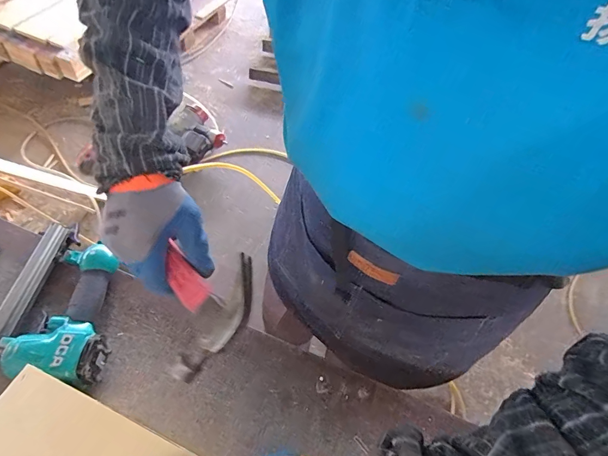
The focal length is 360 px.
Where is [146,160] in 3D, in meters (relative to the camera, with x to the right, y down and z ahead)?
(-0.155, -0.066, 0.353)

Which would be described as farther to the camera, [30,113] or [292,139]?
[30,113]

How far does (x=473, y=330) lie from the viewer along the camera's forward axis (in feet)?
1.507

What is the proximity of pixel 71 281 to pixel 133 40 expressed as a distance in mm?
355

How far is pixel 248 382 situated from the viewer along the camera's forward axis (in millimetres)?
462

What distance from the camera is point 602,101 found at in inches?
7.59

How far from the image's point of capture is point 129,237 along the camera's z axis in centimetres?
34.2

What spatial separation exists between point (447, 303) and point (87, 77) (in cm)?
197.1

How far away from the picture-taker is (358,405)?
466 mm

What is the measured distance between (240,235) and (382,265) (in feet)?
3.839

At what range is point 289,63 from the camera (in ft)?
1.076

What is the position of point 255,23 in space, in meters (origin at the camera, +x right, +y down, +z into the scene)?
(-0.307, -1.261, 2.302)

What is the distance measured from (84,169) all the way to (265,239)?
3.448 feet

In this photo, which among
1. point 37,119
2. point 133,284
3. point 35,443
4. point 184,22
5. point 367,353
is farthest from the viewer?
point 37,119

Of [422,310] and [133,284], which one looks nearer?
[422,310]

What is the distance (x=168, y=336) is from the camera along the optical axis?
18.98 inches

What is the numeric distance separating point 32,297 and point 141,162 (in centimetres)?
28.5

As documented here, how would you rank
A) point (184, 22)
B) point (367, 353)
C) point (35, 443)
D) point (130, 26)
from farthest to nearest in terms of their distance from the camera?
point (367, 353) → point (184, 22) → point (130, 26) → point (35, 443)

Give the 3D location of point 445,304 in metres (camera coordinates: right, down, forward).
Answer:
(0.156, 0.085, 0.408)

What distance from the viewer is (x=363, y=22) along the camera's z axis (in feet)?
0.798

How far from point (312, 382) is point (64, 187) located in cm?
138.1

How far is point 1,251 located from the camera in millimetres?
514

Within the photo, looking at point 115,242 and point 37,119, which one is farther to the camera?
point 37,119
